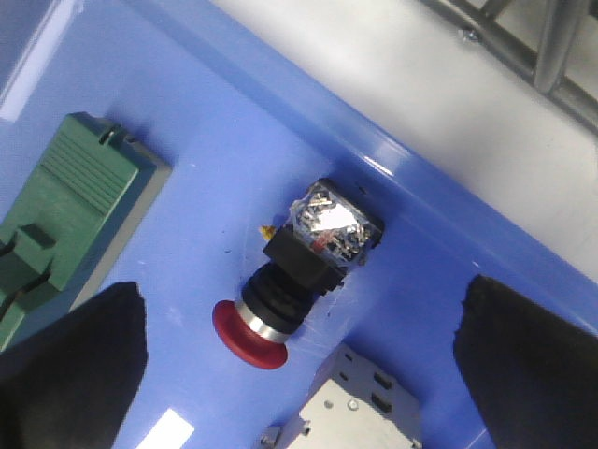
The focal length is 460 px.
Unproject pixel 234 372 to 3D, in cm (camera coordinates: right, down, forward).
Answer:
(-3.2, 8.5, 23.1)

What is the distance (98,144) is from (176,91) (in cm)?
4.6

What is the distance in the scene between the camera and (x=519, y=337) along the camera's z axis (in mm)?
81

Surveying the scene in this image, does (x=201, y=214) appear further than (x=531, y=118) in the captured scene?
Yes

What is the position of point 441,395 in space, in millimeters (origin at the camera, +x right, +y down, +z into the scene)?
(64, 86, 208)

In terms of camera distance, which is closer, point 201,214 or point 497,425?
point 497,425

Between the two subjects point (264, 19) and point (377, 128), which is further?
point (264, 19)

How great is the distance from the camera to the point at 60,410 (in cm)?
6.9

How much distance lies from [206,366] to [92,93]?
15.0 centimetres

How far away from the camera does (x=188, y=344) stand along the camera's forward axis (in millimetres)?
236

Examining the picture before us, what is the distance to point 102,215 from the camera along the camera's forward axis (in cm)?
20.6

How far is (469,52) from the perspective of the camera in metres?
0.198

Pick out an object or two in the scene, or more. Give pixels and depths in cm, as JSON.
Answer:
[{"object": "button", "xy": [297, 271], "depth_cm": 18.3}]

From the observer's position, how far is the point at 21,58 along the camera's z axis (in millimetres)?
242

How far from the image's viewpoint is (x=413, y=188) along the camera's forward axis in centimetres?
17.8

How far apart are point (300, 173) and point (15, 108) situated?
0.158m

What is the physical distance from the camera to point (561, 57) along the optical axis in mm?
140

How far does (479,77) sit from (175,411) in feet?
0.720
